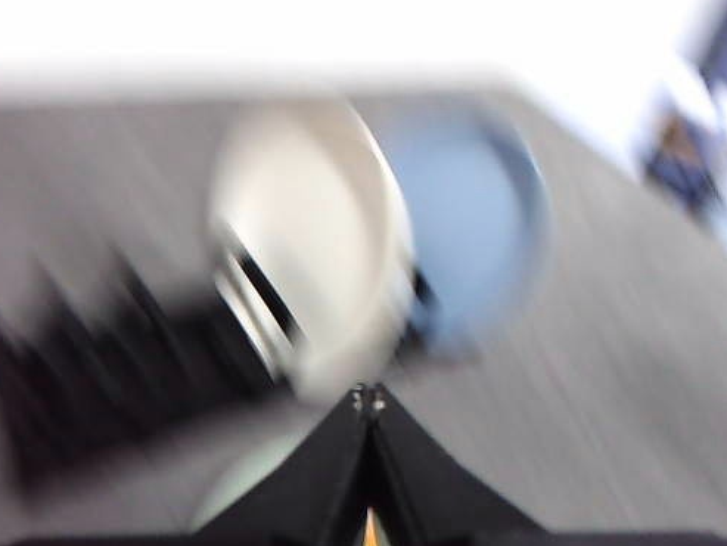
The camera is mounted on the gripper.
**Question:** The spot at pixel x=516, y=208 is how far from the camera? No need to be exact. Reply in plain English.
**Answer:** Its depth is about 55 cm.

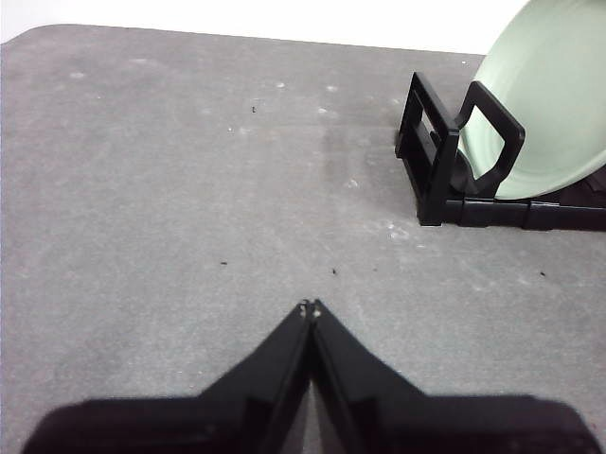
**Question:** The spot at pixel x=298, y=267 is how far from the camera? No need to be exact. Reply in plain English.
**Answer:** Its depth is about 28 cm.

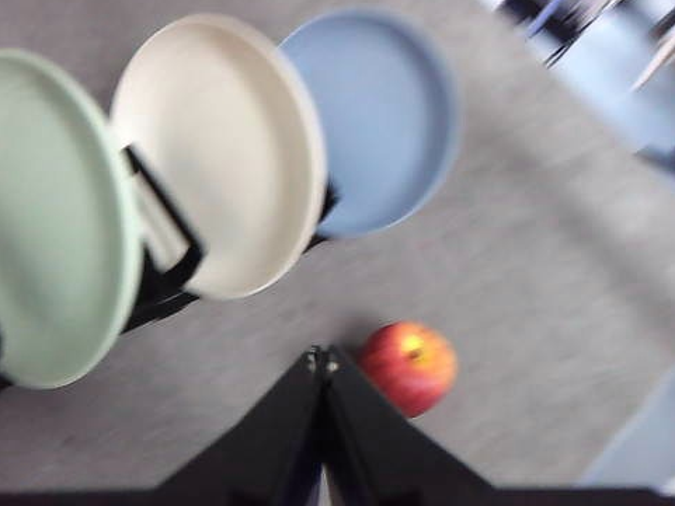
**Question:** The spot at pixel x=163, y=7 is how far from the camera? No need to be exact. Reply in plain English.
**Answer:** Its depth is about 67 cm.

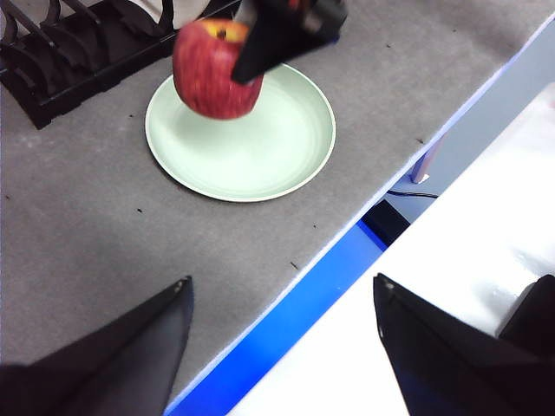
**Question:** The spot at pixel x=105, y=358 is how far from the camera? No need to be exact. Reply in plain English.
**Answer:** Its depth is about 8 cm.

